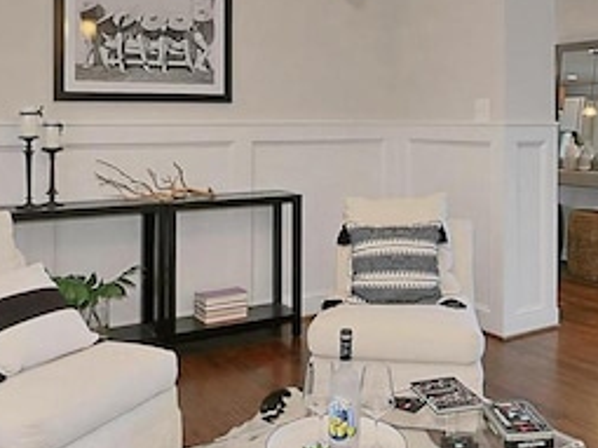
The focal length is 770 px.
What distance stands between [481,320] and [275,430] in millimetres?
2454

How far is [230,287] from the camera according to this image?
4417 millimetres

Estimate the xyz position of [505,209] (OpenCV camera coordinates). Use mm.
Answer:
(1139, -81, 4167)

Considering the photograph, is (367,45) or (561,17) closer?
(367,45)

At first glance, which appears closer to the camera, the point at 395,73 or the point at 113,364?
the point at 113,364

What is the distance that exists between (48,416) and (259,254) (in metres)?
2.41

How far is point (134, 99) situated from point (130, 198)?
0.52m

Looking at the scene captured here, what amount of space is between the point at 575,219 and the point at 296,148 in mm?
2498

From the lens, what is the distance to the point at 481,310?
436 centimetres

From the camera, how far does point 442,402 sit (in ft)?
7.63

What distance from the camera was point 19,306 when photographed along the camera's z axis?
2557 mm

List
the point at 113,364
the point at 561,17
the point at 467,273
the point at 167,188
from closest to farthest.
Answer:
the point at 113,364, the point at 467,273, the point at 167,188, the point at 561,17

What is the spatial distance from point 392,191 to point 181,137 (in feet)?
4.69

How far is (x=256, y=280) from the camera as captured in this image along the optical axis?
456 cm

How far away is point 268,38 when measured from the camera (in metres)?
4.44

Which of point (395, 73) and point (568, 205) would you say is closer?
point (395, 73)

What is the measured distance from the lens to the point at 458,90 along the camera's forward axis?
4402 mm

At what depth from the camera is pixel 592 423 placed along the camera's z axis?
3042 millimetres

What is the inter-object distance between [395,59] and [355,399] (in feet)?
10.5

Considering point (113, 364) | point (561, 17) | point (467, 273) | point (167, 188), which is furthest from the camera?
point (561, 17)

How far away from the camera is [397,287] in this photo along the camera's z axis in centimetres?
332

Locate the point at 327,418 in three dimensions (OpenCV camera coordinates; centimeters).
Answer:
(8, 50, 202)

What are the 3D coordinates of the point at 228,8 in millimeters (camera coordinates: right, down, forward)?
(-384, -1206, 4263)
